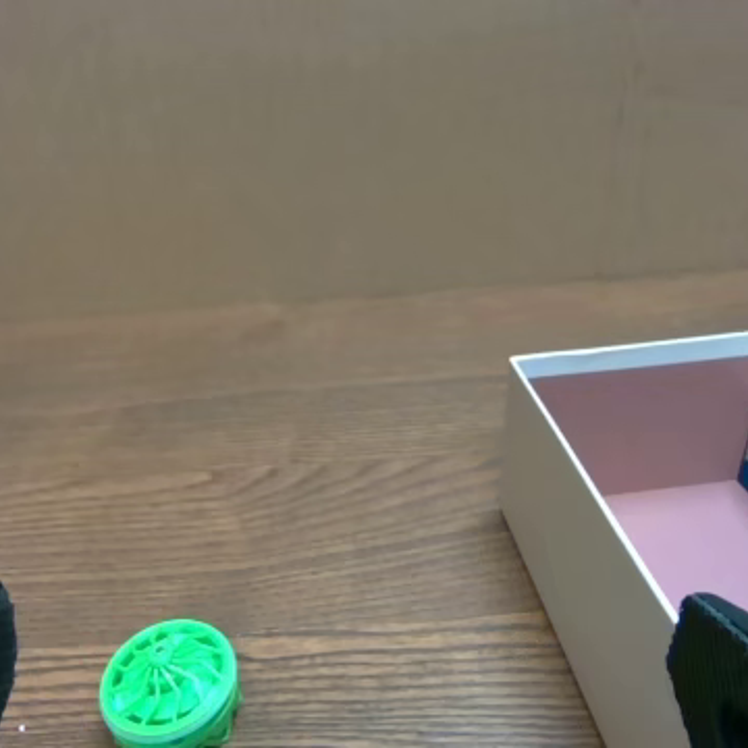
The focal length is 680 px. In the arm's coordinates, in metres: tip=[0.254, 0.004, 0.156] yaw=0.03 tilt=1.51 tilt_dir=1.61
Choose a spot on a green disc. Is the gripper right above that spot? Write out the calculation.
Green disc: at (173, 686)
Going straight down, the gripper lands: below the image
Gap right in the image: about -0.071 m
Gap up in the image: about 0.091 m
Image right, in the arm's axes = (cos(yaw), sin(yaw)) = (cos(0.03), sin(0.03)) = (1.000, 0.030)
Image up, in the arm's axes = (-sin(yaw), cos(yaw)) = (-0.030, 1.000)
Move = gap right * image right + gap up * image up = -0.071 * (1.000, 0.030) + 0.091 * (-0.030, 1.000) = (-0.074, 0.089) m
Target = tip + move = (0.254, 0.004) + (-0.074, 0.089) = (0.180, 0.093) m
Length of the move = sqrt((-0.074)^2 + 0.089^2) = 0.116 m
Lined up (within 0.02 m)? 0.116 >= 0.02, so no
